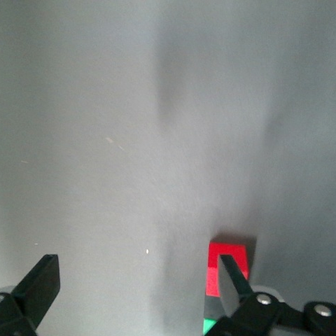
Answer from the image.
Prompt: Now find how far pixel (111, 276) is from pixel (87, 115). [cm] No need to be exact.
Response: Around 19 cm

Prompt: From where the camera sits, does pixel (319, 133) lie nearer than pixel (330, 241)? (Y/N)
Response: Y

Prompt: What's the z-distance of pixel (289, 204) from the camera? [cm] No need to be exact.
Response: Around 24 cm

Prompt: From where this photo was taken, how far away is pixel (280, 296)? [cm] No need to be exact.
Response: Around 27 cm

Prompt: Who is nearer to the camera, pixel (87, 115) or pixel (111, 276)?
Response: Pixel (87, 115)

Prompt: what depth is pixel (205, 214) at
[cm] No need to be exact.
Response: Around 26 cm

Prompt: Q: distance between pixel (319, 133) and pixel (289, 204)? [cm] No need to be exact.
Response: Around 6 cm

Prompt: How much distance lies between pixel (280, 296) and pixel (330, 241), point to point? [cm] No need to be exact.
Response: Around 7 cm

